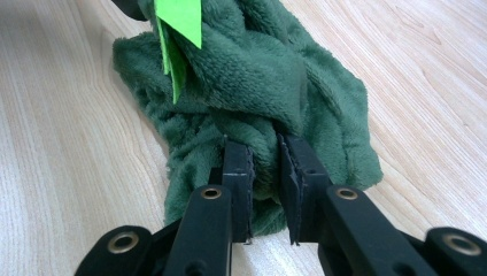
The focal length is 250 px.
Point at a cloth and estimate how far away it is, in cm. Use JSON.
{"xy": [269, 85], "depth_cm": 8.9}
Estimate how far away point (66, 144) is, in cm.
15.0
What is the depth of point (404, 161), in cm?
17.8
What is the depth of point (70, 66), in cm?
17.5
